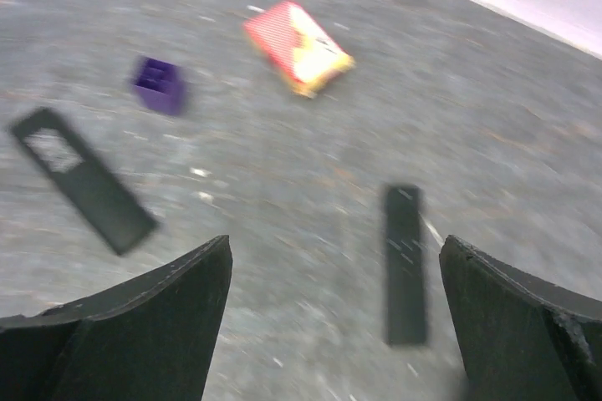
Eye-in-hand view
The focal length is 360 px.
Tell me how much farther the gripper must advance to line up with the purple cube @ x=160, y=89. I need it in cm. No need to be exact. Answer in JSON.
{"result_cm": 19}

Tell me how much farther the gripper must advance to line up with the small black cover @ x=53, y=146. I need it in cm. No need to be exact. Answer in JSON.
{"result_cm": 16}

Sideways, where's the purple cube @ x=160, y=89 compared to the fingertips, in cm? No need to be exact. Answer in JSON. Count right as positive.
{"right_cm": -16}

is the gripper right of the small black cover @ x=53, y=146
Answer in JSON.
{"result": true}

